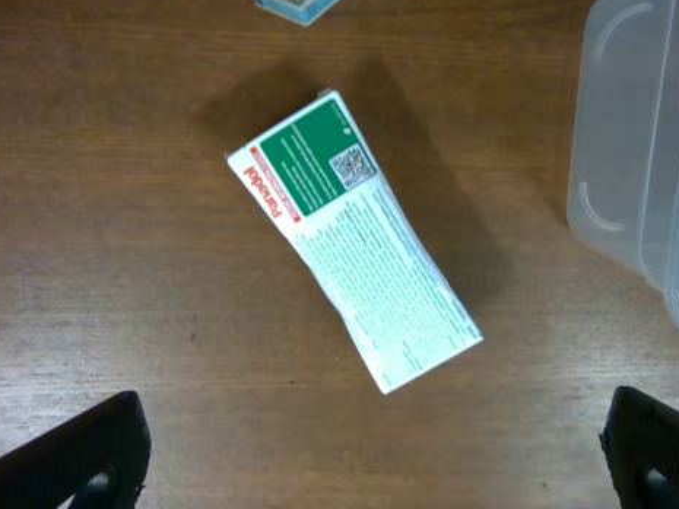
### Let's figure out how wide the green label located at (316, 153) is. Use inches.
around 1.3 in

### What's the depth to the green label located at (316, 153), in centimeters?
around 18.5 cm

